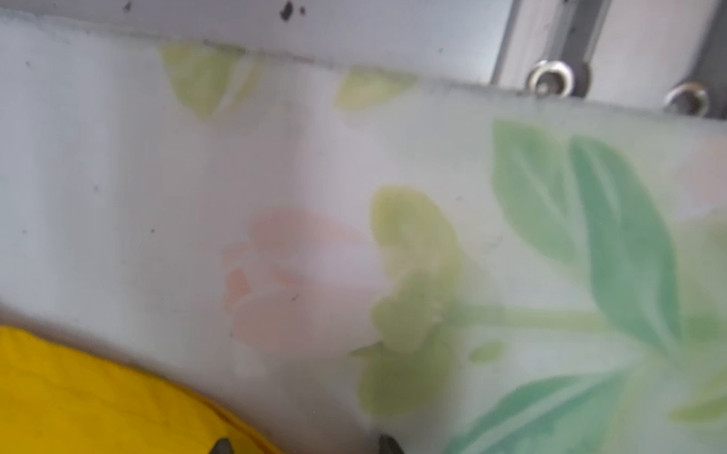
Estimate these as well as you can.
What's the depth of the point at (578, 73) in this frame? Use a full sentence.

As far as I can tell, the point at (578, 73) is 0.094 m from the camera.

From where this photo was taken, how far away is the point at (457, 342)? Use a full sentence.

The point at (457, 342) is at a depth of 0.089 m.

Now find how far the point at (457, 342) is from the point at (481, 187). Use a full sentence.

The straight-line distance between the point at (481, 187) and the point at (457, 342) is 0.035 m.

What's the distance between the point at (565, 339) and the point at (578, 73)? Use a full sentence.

A straight line from the point at (565, 339) to the point at (578, 73) would be 0.057 m long.

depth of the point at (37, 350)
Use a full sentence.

As far as I can tell, the point at (37, 350) is 0.091 m from the camera.

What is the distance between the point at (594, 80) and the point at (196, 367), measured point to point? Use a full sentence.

The distance of the point at (594, 80) from the point at (196, 367) is about 0.121 m.

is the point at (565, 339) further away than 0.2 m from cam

nope

